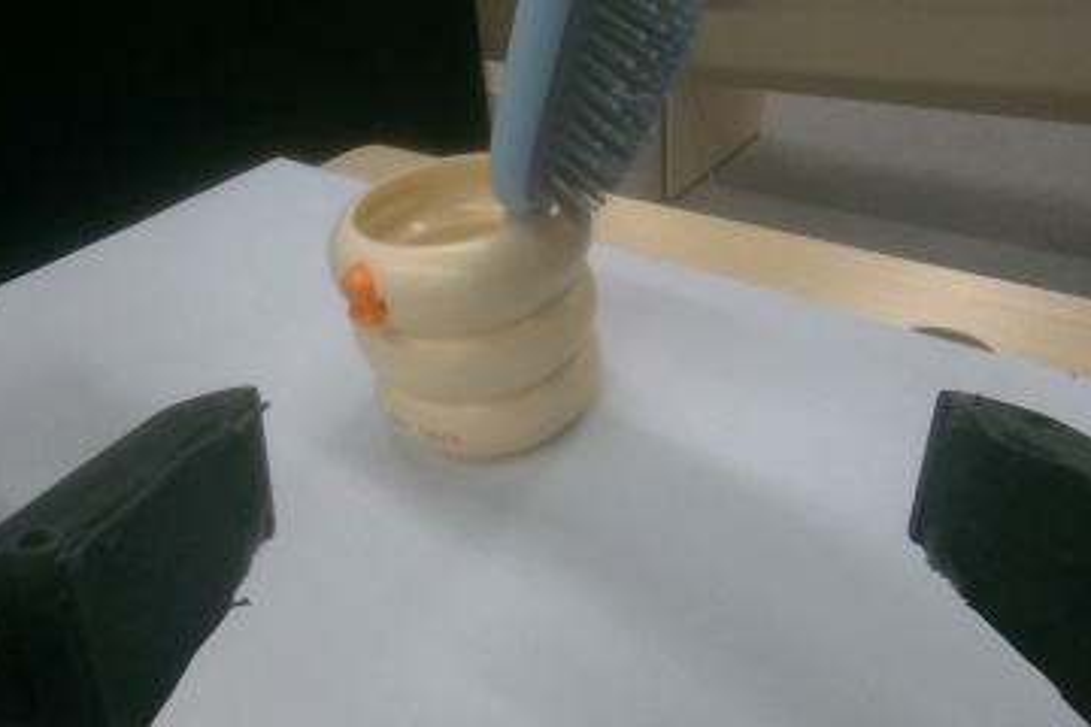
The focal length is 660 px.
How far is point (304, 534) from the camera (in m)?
0.263
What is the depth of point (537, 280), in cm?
23.5
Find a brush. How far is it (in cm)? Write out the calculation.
Pixel: (595, 49)
Opposite edges: (504, 86), (656, 117)
Apparent size = √((656 - 504)² + (117 - 86)²) = 155 px
Real size ≈ 4.3 cm
Distance from the camera = focal length · real size / apparent size = 660 · 4.3 / 155 = 18.3 cm
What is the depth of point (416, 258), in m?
0.225
